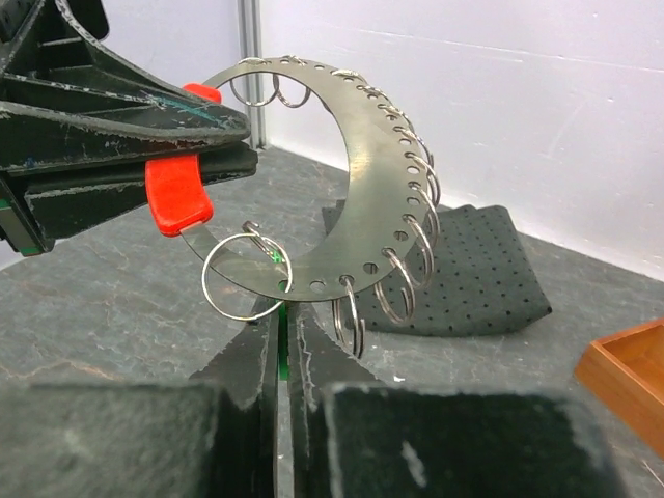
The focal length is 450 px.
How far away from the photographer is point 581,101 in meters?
0.601

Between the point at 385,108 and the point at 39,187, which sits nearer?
the point at 39,187

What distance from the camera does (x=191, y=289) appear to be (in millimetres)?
550

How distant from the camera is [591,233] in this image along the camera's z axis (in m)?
0.662

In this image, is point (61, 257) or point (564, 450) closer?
point (564, 450)

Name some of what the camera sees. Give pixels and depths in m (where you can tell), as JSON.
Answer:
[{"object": "green key", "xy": [282, 336]}, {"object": "red key", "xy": [176, 198], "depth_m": 0.129}, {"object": "crescent metal plate", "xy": [372, 198], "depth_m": 0.139}, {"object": "keyring", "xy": [203, 278]}]

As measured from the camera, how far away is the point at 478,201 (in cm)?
73.9

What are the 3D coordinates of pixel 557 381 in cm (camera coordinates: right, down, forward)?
(22.3, 13.2, 46.5)

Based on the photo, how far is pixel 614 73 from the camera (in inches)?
22.40

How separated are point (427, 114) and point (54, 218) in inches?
26.08

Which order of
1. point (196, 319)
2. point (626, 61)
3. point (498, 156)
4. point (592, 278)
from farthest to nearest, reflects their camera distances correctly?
point (498, 156)
point (592, 278)
point (626, 61)
point (196, 319)

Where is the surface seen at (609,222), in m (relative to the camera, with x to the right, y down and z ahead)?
(0.375, -0.036, 0.644)

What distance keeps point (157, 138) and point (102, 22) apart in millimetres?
149

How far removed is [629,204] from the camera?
0.620 m

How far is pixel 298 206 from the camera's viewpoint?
2.381 feet

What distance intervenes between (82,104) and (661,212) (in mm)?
679

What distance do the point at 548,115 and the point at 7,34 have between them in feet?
2.092

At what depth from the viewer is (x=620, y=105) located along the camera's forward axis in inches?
22.80
